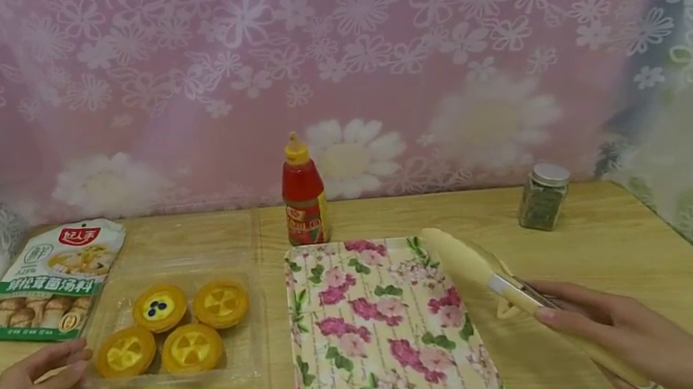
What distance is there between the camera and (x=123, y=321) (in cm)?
58.8

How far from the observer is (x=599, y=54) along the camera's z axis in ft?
2.12

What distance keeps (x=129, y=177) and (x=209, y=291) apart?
262 millimetres

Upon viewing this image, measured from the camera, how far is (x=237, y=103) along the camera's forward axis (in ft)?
1.94

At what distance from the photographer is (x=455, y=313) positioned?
24.48 inches

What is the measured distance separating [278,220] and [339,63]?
311 mm

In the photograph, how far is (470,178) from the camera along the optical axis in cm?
79.7

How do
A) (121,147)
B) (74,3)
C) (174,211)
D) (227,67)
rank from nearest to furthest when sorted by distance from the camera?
1. (74,3)
2. (227,67)
3. (121,147)
4. (174,211)

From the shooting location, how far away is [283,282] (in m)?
0.65

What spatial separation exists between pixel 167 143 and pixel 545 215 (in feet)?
1.83

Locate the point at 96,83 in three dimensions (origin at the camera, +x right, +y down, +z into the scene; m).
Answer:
(-0.321, -0.159, 0.513)

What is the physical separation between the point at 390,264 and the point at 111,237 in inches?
17.52

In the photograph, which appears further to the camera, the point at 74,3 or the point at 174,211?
the point at 174,211

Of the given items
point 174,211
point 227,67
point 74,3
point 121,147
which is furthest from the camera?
point 174,211

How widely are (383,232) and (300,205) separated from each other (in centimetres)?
16.0

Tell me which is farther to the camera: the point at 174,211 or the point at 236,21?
the point at 174,211

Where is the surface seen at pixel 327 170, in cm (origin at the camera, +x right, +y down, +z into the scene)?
(-3.0, -4.4, 73.8)

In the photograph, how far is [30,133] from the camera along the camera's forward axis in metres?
0.56

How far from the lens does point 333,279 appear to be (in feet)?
2.15

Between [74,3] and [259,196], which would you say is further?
[259,196]

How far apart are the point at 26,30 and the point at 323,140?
0.44 m

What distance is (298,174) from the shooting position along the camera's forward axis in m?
0.61

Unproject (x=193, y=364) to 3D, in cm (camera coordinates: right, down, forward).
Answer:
(-17.6, 21.9, 51.9)
